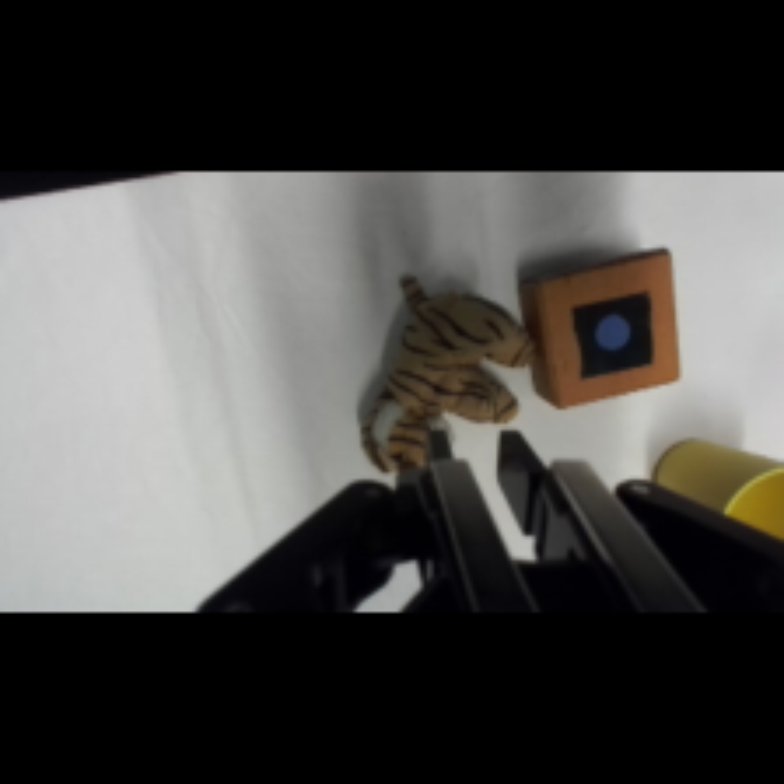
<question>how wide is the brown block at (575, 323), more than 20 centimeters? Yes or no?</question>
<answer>No.</answer>
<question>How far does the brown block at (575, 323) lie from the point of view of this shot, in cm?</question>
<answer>27.8 centimeters.</answer>
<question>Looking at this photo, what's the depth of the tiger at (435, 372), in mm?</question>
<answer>267 millimeters.</answer>
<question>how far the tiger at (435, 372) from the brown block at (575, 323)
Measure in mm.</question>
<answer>99 millimeters.</answer>
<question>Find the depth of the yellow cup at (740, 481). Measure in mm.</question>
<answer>269 millimeters.</answer>
